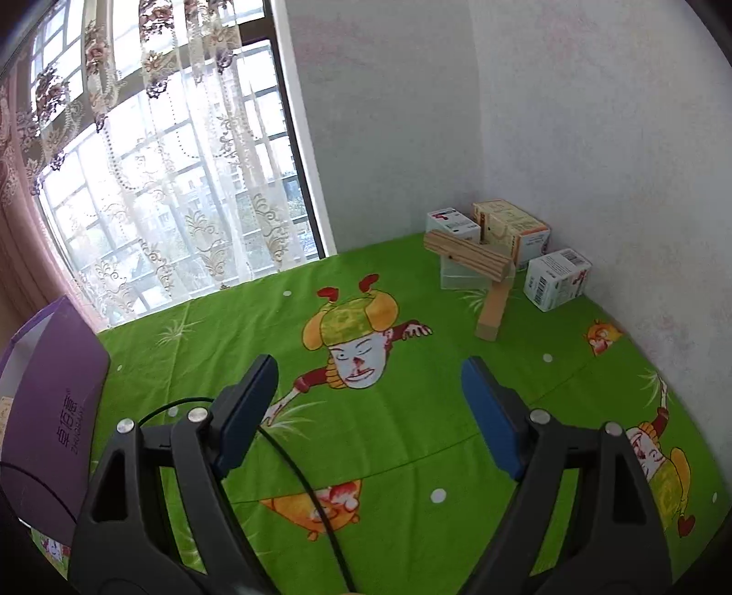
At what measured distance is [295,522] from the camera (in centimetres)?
12.8

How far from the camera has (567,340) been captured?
21.2cm

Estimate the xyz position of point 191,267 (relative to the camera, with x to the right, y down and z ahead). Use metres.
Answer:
(-0.495, -0.049, 0.670)

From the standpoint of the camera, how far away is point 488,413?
0.269 feet

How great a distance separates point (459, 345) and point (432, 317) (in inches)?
1.67

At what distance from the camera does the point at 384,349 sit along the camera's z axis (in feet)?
0.791

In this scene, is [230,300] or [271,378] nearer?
[271,378]

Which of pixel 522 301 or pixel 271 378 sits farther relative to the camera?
pixel 522 301

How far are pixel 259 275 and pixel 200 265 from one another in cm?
17.8

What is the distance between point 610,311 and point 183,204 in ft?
2.741

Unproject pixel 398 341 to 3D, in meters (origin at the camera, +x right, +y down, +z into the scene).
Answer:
(0.025, 0.049, 0.246)

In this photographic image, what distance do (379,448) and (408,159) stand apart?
313 mm

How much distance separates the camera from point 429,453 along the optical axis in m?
0.162

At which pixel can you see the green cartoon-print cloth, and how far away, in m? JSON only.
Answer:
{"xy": [412, 458], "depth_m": 0.161}

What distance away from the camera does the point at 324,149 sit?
291 millimetres

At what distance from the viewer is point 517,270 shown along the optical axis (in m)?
0.293

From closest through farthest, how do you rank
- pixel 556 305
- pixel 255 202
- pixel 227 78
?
pixel 556 305
pixel 227 78
pixel 255 202

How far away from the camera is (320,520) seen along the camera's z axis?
13.0 cm

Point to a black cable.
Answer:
(315, 504)
